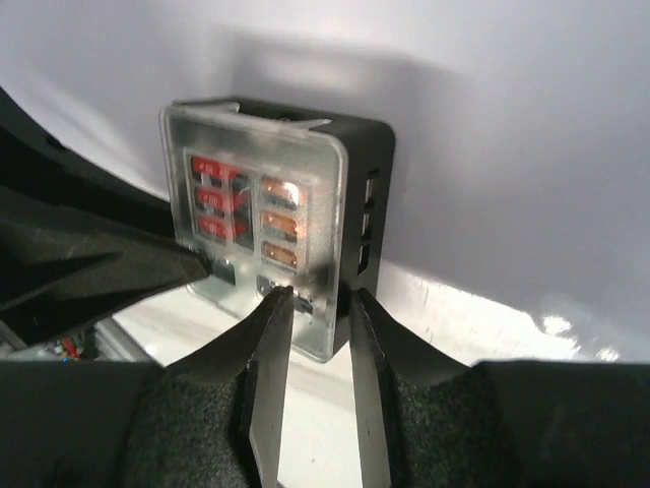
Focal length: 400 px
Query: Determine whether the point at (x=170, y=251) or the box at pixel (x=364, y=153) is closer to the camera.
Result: the box at pixel (x=364, y=153)
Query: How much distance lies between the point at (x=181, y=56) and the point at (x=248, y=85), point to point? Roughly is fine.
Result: about 5 cm
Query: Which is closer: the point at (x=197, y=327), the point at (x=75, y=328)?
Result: the point at (x=75, y=328)
